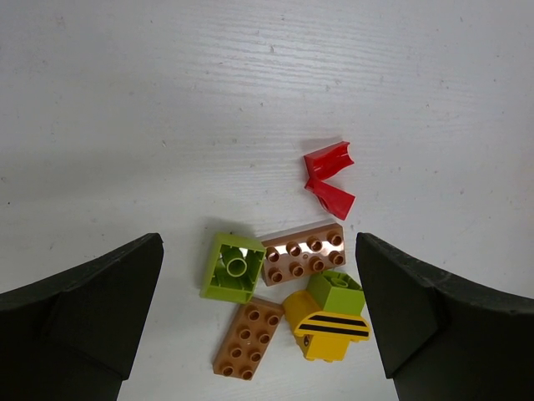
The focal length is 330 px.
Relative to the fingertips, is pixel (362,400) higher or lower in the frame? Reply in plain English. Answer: In the frame, pixel (362,400) appears lower than the fingertips.
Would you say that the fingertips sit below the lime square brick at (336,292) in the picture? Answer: No.
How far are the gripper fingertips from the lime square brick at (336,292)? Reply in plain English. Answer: Around 10 centimetres to the lime square brick at (336,292).
